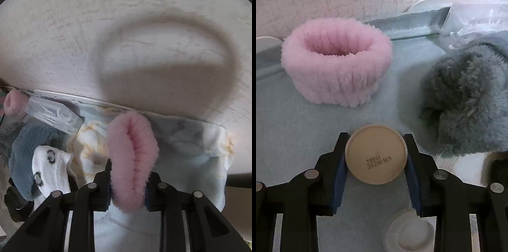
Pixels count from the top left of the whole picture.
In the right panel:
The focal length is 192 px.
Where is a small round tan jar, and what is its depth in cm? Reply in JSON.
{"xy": [375, 154], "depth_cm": 9.2}
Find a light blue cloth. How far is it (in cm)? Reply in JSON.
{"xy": [277, 118], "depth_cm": 11.2}
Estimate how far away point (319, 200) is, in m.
0.063
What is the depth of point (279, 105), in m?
0.116
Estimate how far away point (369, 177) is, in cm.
8.9
